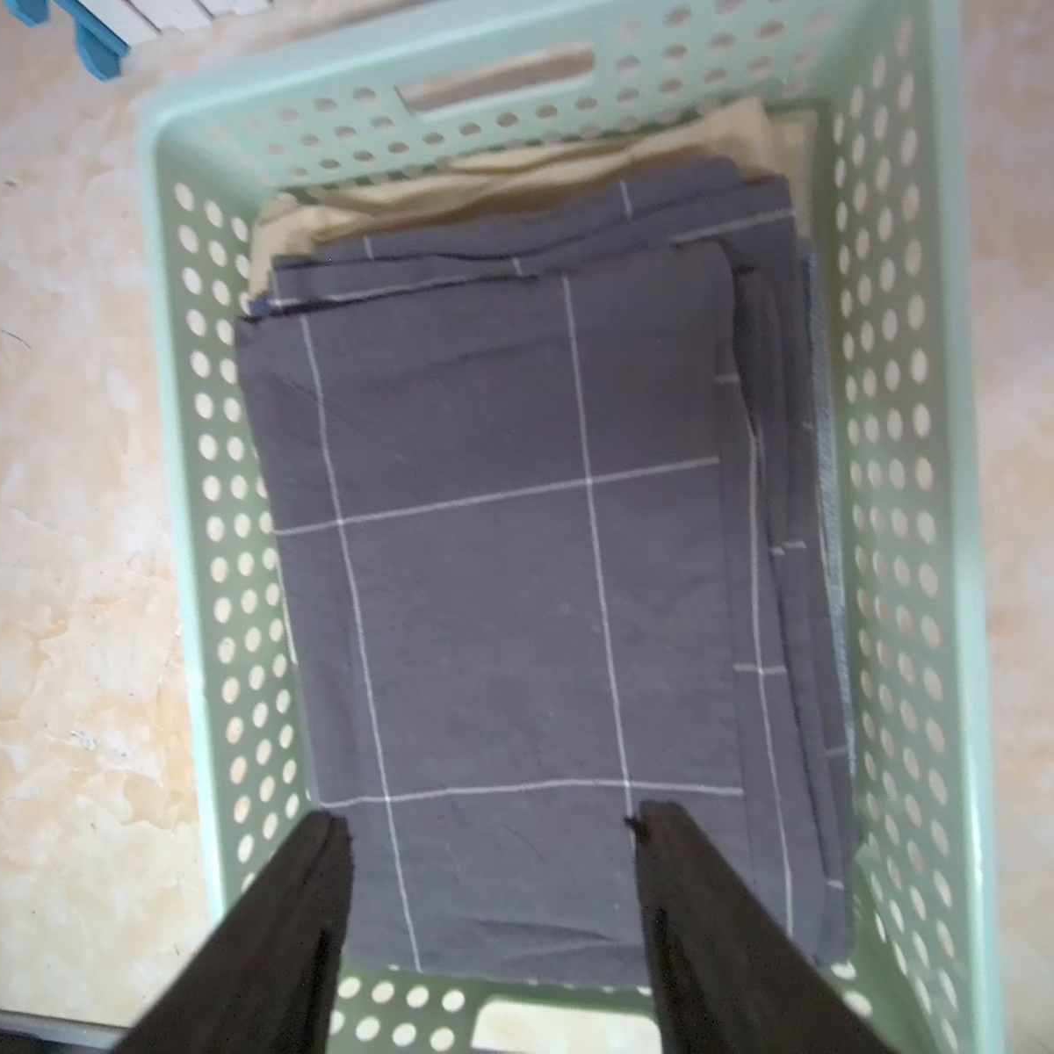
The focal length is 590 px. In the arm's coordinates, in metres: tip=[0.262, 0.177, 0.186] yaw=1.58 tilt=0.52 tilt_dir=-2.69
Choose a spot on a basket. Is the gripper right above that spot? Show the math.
Basket: at (300, 119)
Going straight down, the gripper lands at: (557, 678)
Gap right in the picture: about -0.091 m
Gap up in the picture: about 0.184 m
Picture right, in the arm's axes = (cos(yaw), sin(yaw)) = (cos(1.58), sin(1.58)) = (-0.009, 1.000)
Picture up, in the arm's axes = (-sin(yaw), cos(yaw)) = (-1.000, -0.009)
Move = gap right * picture right + gap up * picture up = -0.091 * (-0.009, 1.000) + 0.184 * (-1.000, -0.009) = (-0.183, -0.093) m
Goal = tip + move = (0.262, 0.177) + (-0.183, -0.093) = (0.079, 0.084) m
Length of the move = sqrt((-0.183)^2 + (-0.093)^2) = 0.205 m
Lined up (within 0.02 m)? 0.205 >= 0.02, so no
